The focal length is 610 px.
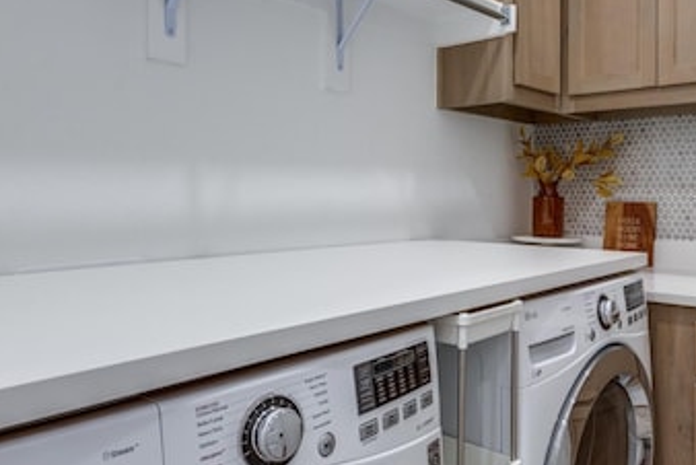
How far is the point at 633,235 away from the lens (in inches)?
83.3

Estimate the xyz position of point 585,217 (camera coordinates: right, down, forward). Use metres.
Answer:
(0.98, -0.06, 2.40)

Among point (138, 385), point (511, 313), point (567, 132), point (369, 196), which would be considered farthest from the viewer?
point (567, 132)

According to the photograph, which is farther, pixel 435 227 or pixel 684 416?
pixel 435 227

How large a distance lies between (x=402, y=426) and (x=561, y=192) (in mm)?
1870

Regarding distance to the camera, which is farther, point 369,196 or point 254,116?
point 369,196

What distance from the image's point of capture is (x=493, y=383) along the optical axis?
1.16 metres

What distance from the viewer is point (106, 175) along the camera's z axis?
4.43ft

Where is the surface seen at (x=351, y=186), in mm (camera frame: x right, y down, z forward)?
(16, -137, 1811)

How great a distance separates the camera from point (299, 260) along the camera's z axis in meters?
1.46

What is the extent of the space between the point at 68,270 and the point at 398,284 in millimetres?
659

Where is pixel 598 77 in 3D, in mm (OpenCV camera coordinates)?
(877, -546, 2009)

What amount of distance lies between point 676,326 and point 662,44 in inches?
36.2

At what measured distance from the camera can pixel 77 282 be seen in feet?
3.77

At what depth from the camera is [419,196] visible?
6.65ft

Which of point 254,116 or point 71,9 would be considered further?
point 254,116

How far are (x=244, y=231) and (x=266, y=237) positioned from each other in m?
0.07

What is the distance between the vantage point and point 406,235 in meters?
1.99

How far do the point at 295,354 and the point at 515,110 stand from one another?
165cm

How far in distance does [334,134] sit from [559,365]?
2.94 feet

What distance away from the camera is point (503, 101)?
6.30ft

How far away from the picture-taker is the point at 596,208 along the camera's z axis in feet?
7.76

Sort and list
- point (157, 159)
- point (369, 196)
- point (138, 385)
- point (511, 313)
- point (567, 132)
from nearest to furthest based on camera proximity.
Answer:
1. point (138, 385)
2. point (511, 313)
3. point (157, 159)
4. point (369, 196)
5. point (567, 132)
